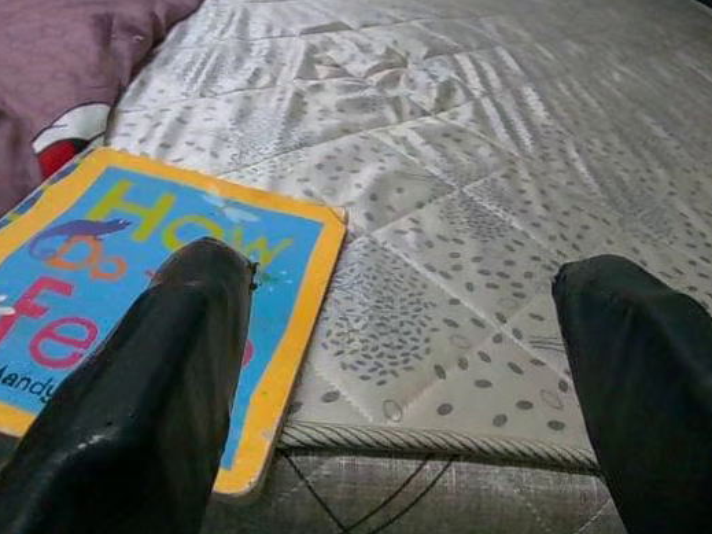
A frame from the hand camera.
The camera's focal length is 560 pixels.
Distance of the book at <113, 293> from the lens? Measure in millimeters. 259 millimeters
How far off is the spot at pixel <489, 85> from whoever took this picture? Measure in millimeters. 598 millimeters
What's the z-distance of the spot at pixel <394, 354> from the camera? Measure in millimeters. 279 millimeters
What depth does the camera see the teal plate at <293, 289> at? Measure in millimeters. Can't see any teal plate
